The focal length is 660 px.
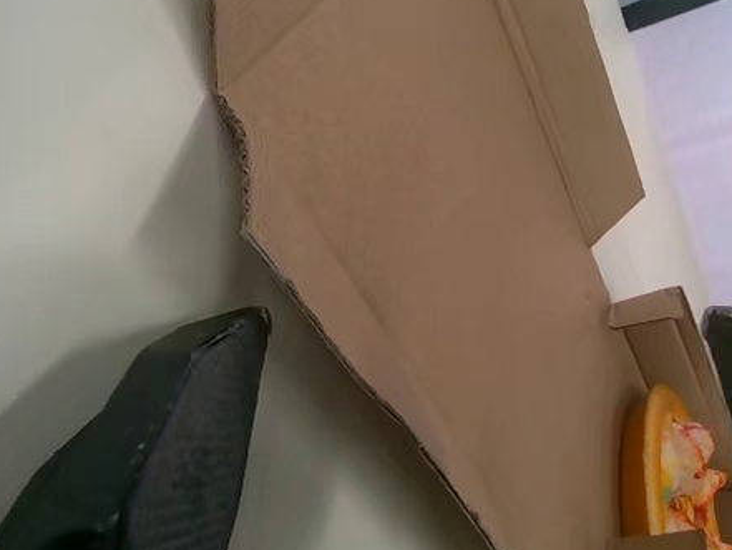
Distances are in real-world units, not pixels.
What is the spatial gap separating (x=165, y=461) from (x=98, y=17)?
0.068 metres

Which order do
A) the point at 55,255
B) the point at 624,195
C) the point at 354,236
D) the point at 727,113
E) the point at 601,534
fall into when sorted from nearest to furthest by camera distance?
the point at 55,255
the point at 354,236
the point at 601,534
the point at 624,195
the point at 727,113

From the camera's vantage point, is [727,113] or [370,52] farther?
[727,113]

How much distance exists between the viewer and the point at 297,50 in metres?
0.128

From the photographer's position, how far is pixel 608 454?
280 millimetres

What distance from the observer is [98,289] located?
91 mm

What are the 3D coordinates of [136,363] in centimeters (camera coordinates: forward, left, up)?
(7.6, 2.5, -1.0)

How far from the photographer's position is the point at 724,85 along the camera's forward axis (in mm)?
809

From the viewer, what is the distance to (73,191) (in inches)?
3.58

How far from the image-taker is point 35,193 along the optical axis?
0.285ft

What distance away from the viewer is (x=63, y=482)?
2.46 inches

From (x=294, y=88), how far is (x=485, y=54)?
151 millimetres

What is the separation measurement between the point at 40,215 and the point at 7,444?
28mm

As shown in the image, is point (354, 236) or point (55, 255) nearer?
point (55, 255)

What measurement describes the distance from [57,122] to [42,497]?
0.169 ft

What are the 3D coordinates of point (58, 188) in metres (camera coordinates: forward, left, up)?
(0.090, 0.040, 0.011)

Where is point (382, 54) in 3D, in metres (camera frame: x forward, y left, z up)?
(0.161, -0.004, 0.054)

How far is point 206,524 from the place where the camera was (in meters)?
0.075

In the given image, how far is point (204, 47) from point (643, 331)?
29.6 cm

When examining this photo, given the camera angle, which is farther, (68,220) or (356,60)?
(356,60)

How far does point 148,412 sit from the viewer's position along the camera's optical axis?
67 mm

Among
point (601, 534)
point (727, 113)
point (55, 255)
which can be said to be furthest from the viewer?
point (727, 113)
